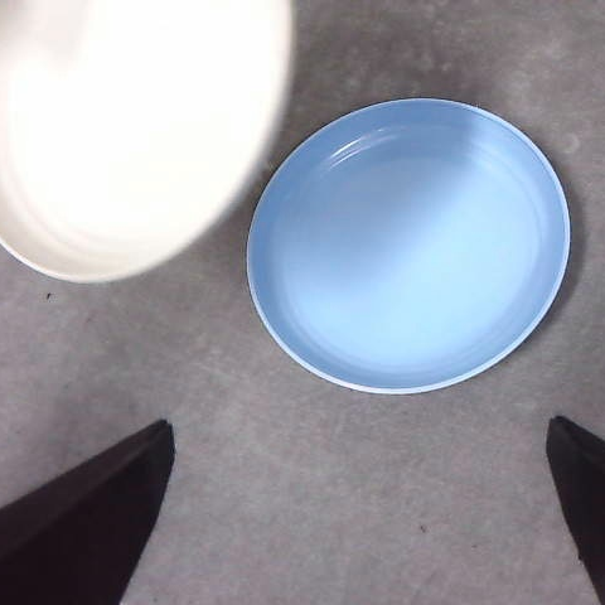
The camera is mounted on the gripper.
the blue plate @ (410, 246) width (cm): 19.9
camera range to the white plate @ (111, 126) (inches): 11.9
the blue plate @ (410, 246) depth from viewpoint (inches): 14.6
